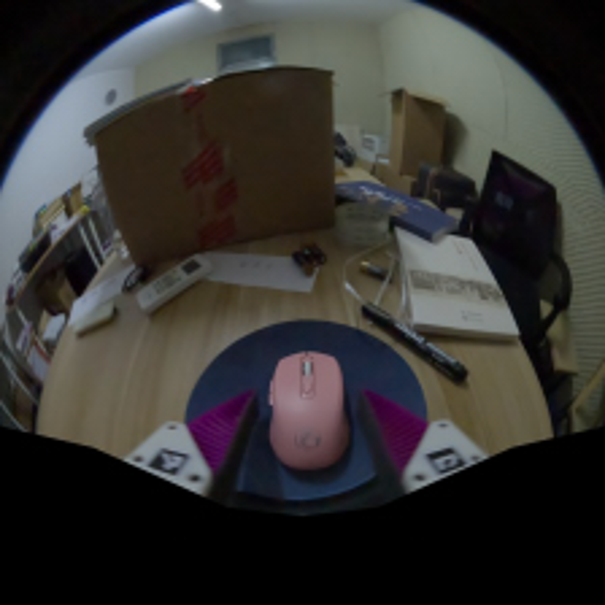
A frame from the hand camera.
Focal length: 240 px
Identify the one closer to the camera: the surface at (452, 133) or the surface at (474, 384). the surface at (474, 384)
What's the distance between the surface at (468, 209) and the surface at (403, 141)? 100.7 cm
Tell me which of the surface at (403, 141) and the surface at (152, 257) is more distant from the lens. the surface at (403, 141)
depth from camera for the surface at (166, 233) 36.4 cm
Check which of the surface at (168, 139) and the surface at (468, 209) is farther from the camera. the surface at (468, 209)
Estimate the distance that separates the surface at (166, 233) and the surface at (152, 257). 6.4 cm
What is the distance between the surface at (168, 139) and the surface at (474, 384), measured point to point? 52.4 cm
